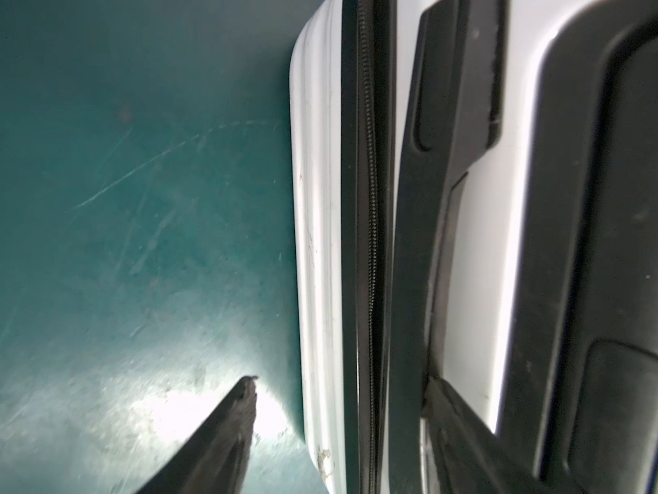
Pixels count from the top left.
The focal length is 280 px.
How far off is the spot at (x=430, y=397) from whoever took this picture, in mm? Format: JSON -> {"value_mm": 95}
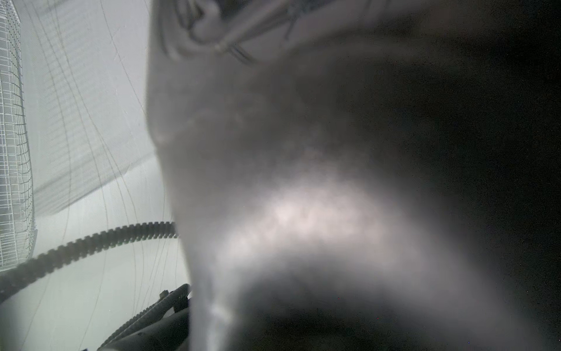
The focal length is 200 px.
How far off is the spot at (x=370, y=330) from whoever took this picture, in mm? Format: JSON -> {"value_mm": 76}
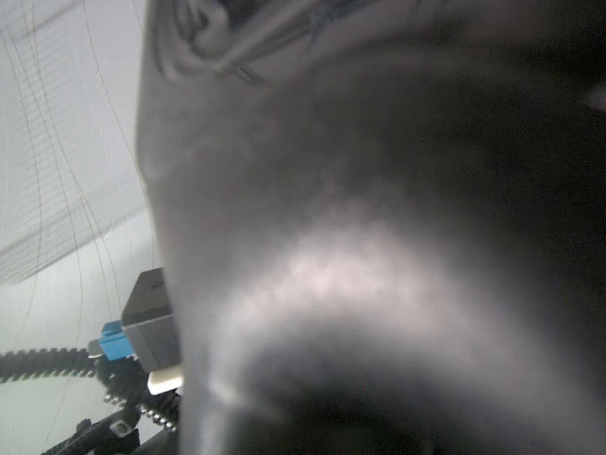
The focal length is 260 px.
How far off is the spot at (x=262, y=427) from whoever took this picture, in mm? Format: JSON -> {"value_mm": 69}
